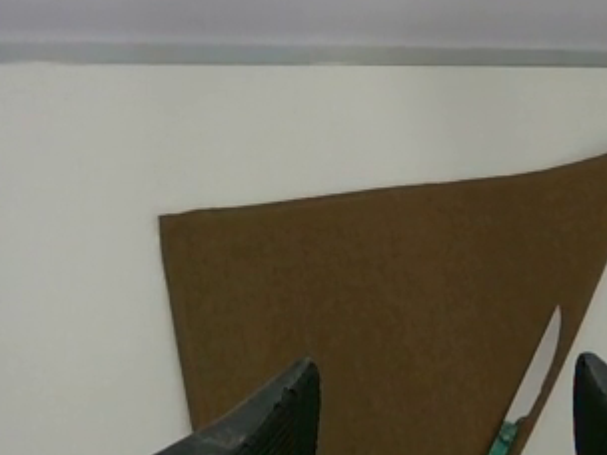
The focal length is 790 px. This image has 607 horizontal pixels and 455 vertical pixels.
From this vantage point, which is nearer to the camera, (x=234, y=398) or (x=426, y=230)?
(x=234, y=398)

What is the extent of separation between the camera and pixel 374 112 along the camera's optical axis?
0.732m

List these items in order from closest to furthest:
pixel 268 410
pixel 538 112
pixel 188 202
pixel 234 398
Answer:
pixel 268 410
pixel 234 398
pixel 188 202
pixel 538 112

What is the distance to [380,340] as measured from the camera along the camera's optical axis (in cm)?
62.4

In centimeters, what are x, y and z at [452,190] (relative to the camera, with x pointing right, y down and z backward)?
(13.4, -3.3, -69.8)

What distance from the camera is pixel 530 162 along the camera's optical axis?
2.383 feet

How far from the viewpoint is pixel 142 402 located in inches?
22.94

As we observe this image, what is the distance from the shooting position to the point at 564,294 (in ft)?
2.164

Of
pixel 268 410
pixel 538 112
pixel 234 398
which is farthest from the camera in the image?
pixel 538 112

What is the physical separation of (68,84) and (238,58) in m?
0.145

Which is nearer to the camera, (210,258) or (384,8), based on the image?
(210,258)

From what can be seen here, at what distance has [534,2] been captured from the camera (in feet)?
2.429

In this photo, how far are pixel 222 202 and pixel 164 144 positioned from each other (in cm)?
7.2

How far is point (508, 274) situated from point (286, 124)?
0.236 m

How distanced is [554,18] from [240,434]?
748 millimetres

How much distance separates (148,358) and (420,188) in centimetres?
27.0

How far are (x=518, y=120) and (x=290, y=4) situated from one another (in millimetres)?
240

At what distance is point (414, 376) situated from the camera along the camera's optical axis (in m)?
0.612

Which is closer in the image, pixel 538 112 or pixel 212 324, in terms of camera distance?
pixel 212 324

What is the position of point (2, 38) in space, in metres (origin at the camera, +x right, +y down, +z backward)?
(-0.244, -0.155, -0.708)

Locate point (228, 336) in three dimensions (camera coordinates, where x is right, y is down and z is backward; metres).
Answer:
(-0.055, 0.083, -0.612)

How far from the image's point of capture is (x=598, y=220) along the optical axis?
2.292 feet

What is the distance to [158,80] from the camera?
719mm
